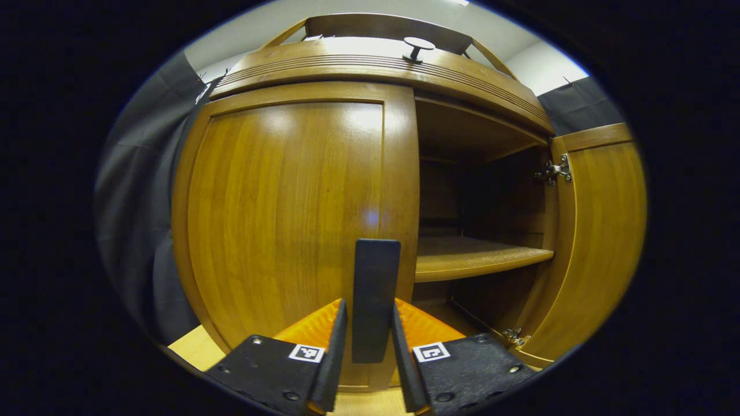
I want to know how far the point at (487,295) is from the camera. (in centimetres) approximately 35.7 cm
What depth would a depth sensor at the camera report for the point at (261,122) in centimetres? approximately 14.3 cm
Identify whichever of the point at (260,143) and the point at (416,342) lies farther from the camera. the point at (260,143)
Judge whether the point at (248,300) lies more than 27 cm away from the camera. no
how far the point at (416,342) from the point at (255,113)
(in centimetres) approximately 25.1 cm
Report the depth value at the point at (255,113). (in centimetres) approximately 14.1 cm
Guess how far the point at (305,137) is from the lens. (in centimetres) approximately 14.8 cm
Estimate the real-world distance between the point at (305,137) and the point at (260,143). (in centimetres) approximately 4.6 cm
